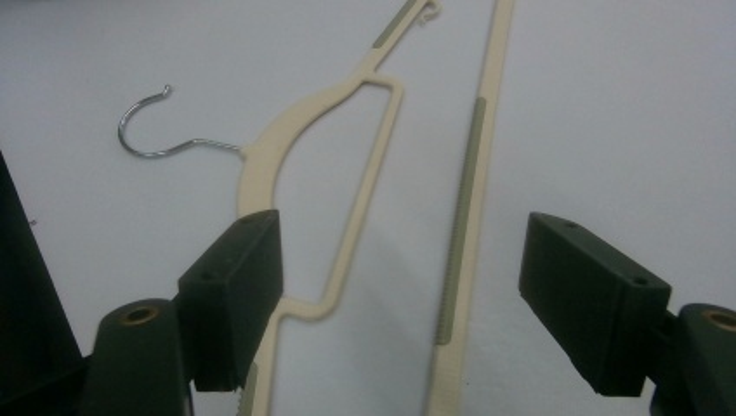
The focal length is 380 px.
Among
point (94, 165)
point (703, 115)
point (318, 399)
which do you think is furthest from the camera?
point (703, 115)

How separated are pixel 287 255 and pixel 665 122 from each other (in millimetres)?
236

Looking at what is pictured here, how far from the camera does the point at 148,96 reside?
231mm

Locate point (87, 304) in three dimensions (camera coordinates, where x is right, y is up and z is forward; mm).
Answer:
(-127, -44, 169)

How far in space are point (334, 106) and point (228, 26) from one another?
0.108 metres

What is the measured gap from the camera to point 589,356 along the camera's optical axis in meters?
0.074

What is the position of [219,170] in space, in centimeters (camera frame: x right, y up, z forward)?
(-8.1, 2.0, 20.6)

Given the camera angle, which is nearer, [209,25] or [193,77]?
[193,77]

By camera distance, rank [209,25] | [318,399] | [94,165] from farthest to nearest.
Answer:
[209,25]
[94,165]
[318,399]

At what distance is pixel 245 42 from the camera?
25.6 cm

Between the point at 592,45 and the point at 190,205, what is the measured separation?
280 millimetres

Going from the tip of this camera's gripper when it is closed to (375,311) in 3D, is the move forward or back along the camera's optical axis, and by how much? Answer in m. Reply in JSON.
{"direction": "forward", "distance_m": 0.058}

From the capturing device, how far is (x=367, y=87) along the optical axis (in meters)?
0.237

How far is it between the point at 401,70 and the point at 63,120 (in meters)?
0.206

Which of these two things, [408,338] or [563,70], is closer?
[408,338]

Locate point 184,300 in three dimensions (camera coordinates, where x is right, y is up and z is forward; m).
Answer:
(-0.032, -0.017, 0.067)

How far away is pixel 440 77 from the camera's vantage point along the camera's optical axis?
243 millimetres

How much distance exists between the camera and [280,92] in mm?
234

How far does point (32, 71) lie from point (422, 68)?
0.818 feet

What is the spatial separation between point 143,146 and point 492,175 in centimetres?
19.6

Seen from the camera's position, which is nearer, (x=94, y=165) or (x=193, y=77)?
(x=94, y=165)

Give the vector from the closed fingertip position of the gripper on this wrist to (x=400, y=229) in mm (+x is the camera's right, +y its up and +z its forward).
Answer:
(8, -4, 78)

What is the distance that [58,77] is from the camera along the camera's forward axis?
23.7 cm

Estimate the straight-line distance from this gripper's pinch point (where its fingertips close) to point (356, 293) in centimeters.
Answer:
7.1

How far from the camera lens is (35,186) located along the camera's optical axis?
199 millimetres

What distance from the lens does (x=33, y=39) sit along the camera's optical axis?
253 mm

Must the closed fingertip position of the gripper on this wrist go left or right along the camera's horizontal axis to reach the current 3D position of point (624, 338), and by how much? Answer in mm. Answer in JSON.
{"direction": "right", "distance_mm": 38}
